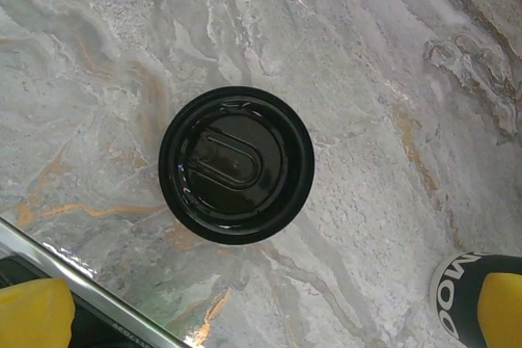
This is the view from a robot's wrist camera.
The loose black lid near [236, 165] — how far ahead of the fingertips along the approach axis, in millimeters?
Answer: About 150 millimeters along the axis.
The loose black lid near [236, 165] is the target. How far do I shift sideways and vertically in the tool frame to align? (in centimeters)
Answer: It's 2.2 centimeters left and 4.6 centimeters down.
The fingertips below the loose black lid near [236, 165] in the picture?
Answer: Yes.
